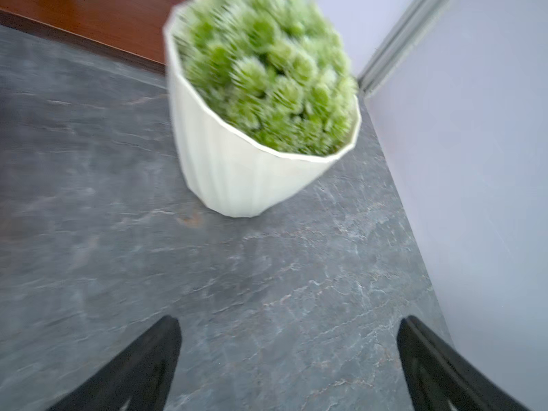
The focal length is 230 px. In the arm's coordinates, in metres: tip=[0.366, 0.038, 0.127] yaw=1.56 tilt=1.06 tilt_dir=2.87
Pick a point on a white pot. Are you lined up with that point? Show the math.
White pot: at (240, 176)
Going straight down, the gripper lands at: (225, 339)
Offset right in the image ≈ -0.022 m (measured parallel to the ground, though from here the point appears right of the landing spot)
Offset up in the image ≈ 0.084 m
Image right, in the arm's axes = (cos(yaw), sin(yaw)) = (cos(1.56), sin(1.56)) = (0.011, 1.000)
Image up, in the arm's axes = (-sin(yaw), cos(yaw)) = (-1.000, 0.011)
Move = offset right × image right + offset up × image up = -0.022 × (0.011, 1.000) + 0.084 × (-1.000, 0.011) = (-0.084, -0.021) m
New position = tip + move = (0.366, 0.038) + (-0.084, -0.021) = (0.282, 0.017) m
Length of the move = √((-0.084)² + (-0.021)²) = 0.087 m
Lined up (within 0.02 m)? 0.087 ≥ 0.02, so no
